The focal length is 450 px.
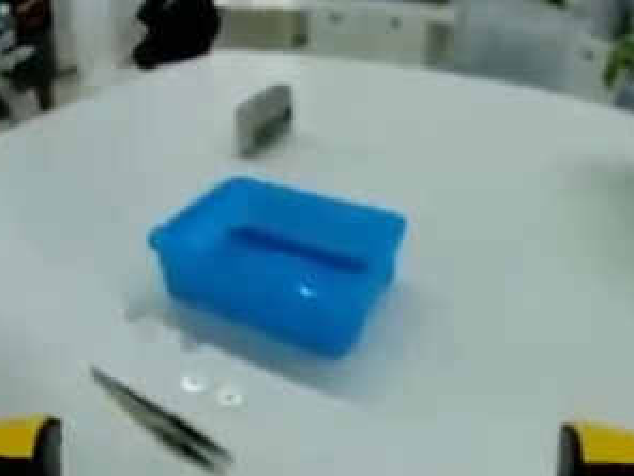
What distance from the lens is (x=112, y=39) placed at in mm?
3394

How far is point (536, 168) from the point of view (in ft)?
1.868

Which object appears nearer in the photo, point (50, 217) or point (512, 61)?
point (50, 217)

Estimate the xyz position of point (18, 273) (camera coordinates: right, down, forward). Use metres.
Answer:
(-0.286, 0.039, 0.369)

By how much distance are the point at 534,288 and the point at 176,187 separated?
1.310 ft

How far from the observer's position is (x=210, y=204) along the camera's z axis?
1.274ft

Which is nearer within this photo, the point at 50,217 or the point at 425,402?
the point at 425,402

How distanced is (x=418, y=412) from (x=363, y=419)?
1.40 inches

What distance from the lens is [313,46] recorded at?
2.717 metres

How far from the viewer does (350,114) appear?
733 millimetres

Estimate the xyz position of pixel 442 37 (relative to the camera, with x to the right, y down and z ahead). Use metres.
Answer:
(0.805, -1.257, 2.604)

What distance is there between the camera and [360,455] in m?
0.242

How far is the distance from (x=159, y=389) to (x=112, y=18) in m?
3.963

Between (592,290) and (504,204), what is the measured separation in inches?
6.20

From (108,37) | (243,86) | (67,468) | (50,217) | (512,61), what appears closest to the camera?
(67,468)

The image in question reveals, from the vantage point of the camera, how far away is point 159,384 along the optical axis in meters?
0.280

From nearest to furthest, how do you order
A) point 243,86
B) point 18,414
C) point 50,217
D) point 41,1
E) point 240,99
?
point 18,414
point 50,217
point 240,99
point 243,86
point 41,1

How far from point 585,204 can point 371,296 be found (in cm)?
35.3

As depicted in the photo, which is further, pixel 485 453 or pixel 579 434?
pixel 485 453

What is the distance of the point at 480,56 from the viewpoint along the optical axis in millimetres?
1461

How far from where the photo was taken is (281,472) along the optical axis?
232 mm

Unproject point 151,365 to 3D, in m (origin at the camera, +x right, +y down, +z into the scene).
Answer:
(-0.115, 0.091, 0.294)

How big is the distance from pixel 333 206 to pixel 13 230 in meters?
0.359
